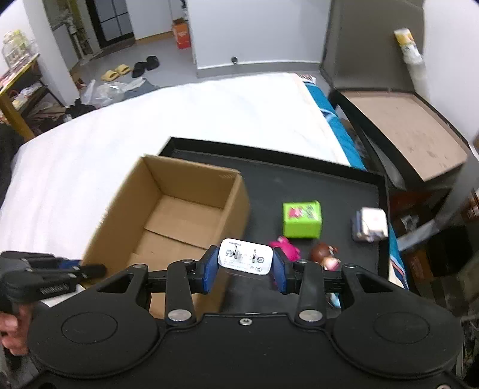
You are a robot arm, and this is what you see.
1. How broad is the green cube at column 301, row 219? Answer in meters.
About 0.05 meters
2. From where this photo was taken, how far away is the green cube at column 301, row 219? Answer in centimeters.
About 29 centimeters
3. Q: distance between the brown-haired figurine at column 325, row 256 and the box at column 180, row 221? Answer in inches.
About 9 inches
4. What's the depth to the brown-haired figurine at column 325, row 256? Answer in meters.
About 0.29 meters
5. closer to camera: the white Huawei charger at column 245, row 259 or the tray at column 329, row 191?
The white Huawei charger
